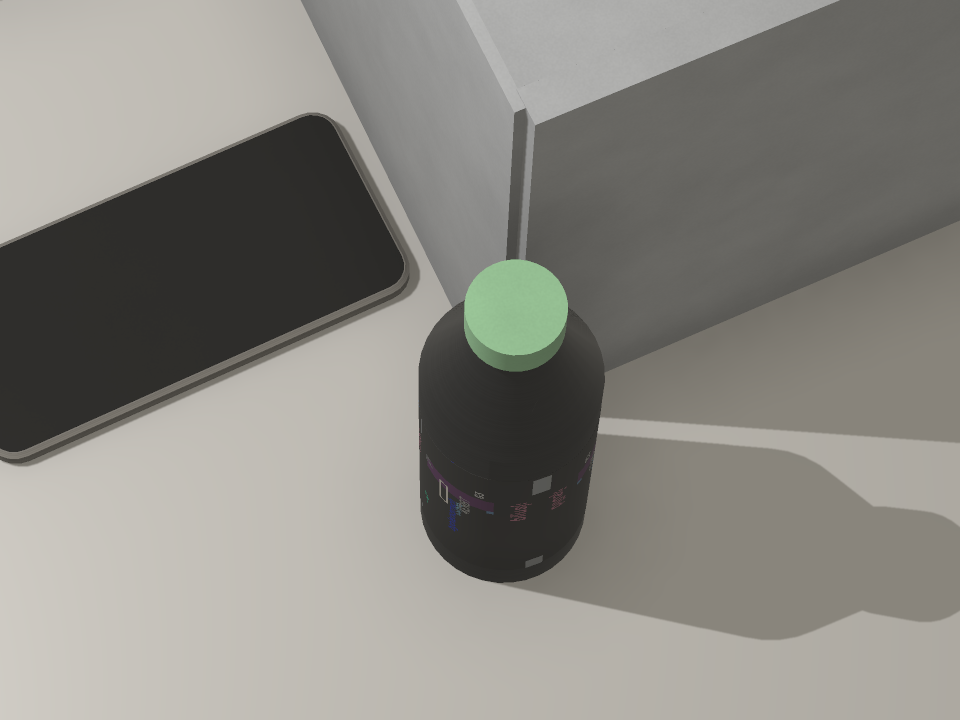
depth reading for the bottle at (508, 425) ... 33.9 inches
measured depth of point (692, 317) ... 39.6 inches
3D dist point (644, 421) to point (692, 317) ... 1.6 inches
